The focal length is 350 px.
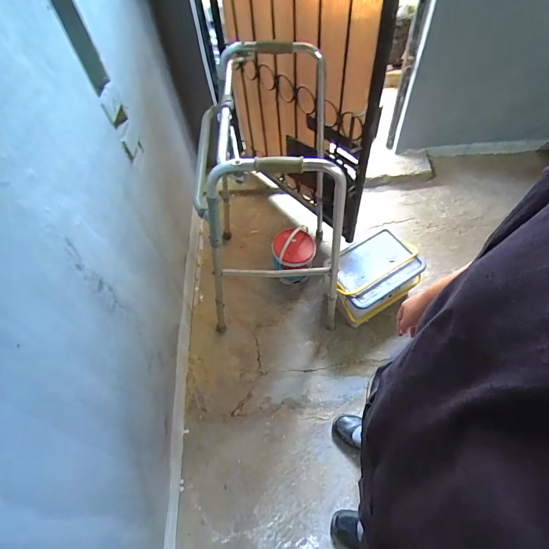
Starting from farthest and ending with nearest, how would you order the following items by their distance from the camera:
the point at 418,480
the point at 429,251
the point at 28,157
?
the point at 429,251, the point at 28,157, the point at 418,480

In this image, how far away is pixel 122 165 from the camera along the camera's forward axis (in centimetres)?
102.4

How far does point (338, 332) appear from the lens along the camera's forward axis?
1.502 m

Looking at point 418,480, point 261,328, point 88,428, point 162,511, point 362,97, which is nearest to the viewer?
point 418,480

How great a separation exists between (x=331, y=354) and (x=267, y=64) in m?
1.170

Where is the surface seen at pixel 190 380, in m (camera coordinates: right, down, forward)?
(-0.330, 0.418, 1.396)

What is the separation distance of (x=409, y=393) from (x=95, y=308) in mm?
723

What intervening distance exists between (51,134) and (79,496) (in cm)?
70.3

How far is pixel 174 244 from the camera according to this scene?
138.3cm

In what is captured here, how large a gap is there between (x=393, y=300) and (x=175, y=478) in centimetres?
104.8

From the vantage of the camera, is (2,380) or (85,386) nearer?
(2,380)

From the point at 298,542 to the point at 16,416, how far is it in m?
0.969

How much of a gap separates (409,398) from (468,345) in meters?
0.090

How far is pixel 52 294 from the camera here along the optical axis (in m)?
0.665

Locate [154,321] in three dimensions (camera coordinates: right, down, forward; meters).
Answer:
(-0.397, 0.156, 1.189)

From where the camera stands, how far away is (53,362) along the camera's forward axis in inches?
25.79

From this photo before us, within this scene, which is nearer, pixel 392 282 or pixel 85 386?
pixel 85 386

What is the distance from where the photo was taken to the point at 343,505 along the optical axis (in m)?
1.147

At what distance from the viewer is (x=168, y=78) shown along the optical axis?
1685 millimetres

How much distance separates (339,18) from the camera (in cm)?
133.1

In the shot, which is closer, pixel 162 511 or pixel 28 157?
pixel 28 157

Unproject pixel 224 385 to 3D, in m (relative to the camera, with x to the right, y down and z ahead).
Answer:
(-0.197, 0.442, 1.402)

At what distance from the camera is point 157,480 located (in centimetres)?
110.9
